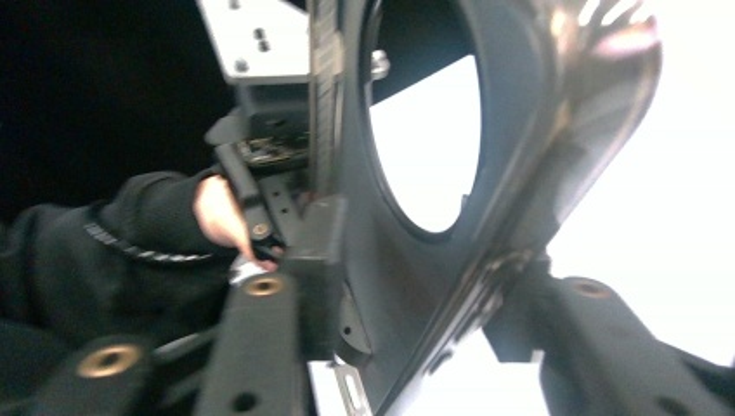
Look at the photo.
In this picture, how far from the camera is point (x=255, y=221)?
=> 17 centimetres
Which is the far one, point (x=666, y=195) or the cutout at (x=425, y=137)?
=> the cutout at (x=425, y=137)
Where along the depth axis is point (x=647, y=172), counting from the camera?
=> 27 centimetres
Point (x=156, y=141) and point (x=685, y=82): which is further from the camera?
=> point (x=156, y=141)
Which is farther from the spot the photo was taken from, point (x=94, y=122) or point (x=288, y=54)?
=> point (x=94, y=122)
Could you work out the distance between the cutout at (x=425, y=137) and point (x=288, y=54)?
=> 27 centimetres
